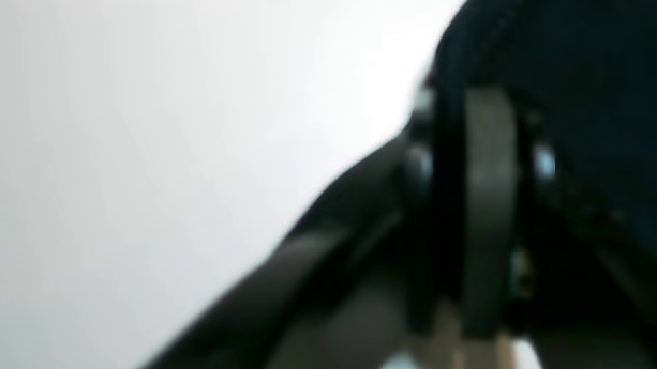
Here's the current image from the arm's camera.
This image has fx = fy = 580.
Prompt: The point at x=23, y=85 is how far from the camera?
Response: 12.7 cm

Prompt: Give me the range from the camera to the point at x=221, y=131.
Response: 12.3 cm

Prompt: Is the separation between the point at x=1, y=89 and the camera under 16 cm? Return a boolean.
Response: true

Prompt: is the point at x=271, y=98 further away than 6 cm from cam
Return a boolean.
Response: true

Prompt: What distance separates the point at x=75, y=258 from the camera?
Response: 11.9 cm

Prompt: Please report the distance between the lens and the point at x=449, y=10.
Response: 12.9 cm

